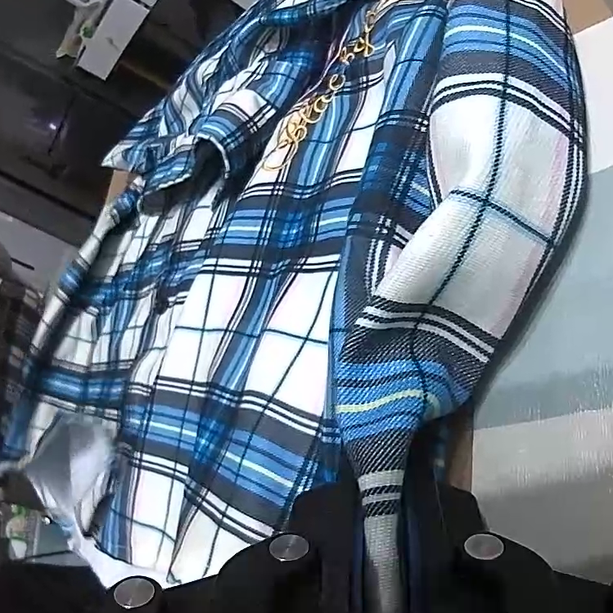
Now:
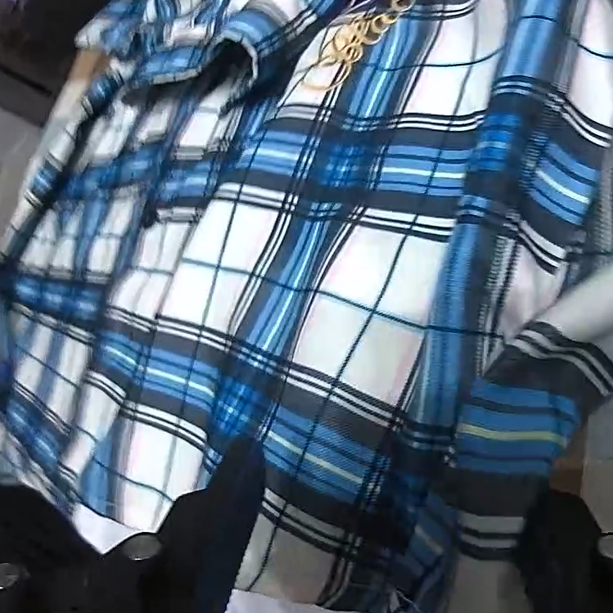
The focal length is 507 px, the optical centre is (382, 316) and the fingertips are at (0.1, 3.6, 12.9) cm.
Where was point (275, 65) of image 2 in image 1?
[245, 157]
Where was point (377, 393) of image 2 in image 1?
[307, 406]
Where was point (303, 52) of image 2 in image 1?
[267, 142]
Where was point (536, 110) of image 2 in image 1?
[407, 135]
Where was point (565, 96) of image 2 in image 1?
[426, 116]
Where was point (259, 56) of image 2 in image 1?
[227, 150]
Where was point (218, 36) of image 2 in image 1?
[196, 138]
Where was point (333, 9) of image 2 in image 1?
[288, 101]
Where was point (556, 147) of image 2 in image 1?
[424, 160]
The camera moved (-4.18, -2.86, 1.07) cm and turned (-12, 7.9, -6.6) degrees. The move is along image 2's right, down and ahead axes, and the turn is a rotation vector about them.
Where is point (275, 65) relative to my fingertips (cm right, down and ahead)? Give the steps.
Same point in image 1: (245, 157)
Lens distortion: large, but it mostly cancels out here
With the camera's turn undone = (245, 157) rotated by (12, -7.9, 6.6) degrees = (177, -4)
Parallax in x = 177 - 275 = -98 px
Pixels from centre = 177 - 382 = -205 px
Depth = (focal length × move right - pixels from centre × move ahead) / parallax = (507 × (-4.18) - (-205) × 1.07) / (-98) = (-2119.26 - (-219.35)) / (-98) = -1899.91 / (-98) = 19.4 cm
Right of the camera ≈ -4.6 cm
Down from the camera ≈ -10.7 cm
From the fingertips = (right, down, depth) - fingertips = (-4.6, -10.7, 19.4) - (0.1, 3.6, 12.9) = (-4.7, -14.3, 6.5) cm
Would the fingertips close on that exact spot? no
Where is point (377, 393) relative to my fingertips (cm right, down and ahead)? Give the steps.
Same point in image 1: (307, 406)
Lens distortion: small
With the camera's turn undone = (307, 406) rotated by (12, -7.9, 6.6) degrees = (231, 287)
Parallax in x = 231 - 377 = -146 px
Pixels from centre = 231 - 382 = -151 px
Depth = (focal length × move right - pixels from centre × move ahead) / parallax = (507 × (-4.18) - (-151) × 1.07) / (-146) = (-2119.26 - (-161.57)) / (-146) = -1957.69 / (-146) = 13.4 cm
Right of the camera = (x - centre x) × depth / focal length = (377 - 382) × 13.4 / 507 = -0.1 cm
Down from the camera = (y - centre y) × depth / focal length = (393 - 316) × 13.4 / 507 = 2.0 cm
From the fingertips = (right, down, depth) - fingertips = (-0.1, 2.0, 13.4) - (0.1, 3.6, 12.9) = (-0.2, -1.6, 0.5) cm
Would the fingertips close on that exact spot? maybe
